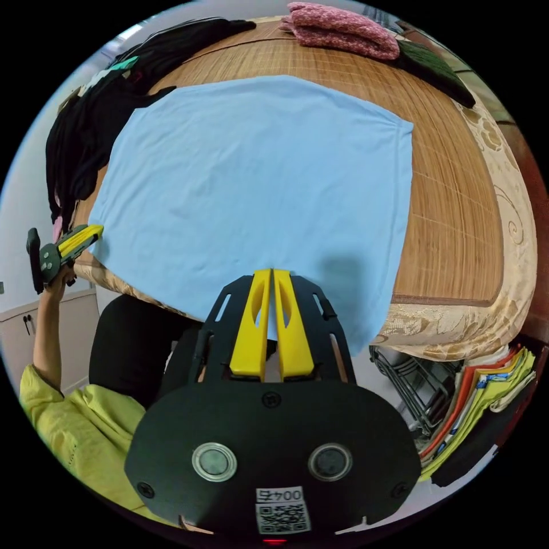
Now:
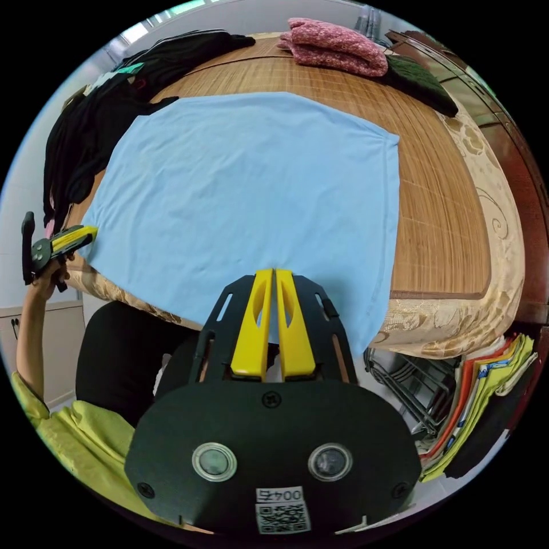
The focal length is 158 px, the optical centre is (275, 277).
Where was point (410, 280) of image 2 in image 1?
[415, 284]
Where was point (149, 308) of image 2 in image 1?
[156, 302]
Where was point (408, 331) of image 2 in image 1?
[409, 336]
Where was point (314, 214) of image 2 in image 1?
[316, 211]
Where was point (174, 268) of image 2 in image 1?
[176, 265]
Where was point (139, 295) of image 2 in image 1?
[146, 291]
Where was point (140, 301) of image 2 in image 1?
[147, 296]
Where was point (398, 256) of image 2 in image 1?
[405, 257]
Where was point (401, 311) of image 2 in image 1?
[402, 316]
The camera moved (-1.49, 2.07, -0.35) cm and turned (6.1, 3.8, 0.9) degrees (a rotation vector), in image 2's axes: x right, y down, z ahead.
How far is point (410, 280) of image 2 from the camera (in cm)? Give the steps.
Match in image 1: (415, 284)
Lens distortion: too large to triangulate
Estimated depth ≈ 18.8 cm
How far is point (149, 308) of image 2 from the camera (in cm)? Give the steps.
Match in image 1: (156, 302)
Lens distortion: too large to triangulate
Estimated depth ≈ 23.9 cm
